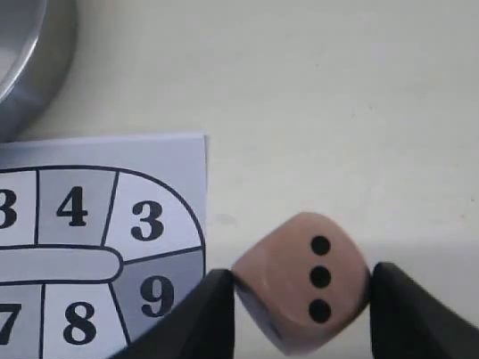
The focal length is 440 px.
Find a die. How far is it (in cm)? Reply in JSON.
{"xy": [301, 280], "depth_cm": 10.9}
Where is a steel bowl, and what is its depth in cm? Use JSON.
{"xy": [38, 28], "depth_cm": 22.1}
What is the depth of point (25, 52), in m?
0.22
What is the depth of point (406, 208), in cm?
23.2
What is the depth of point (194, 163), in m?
0.25
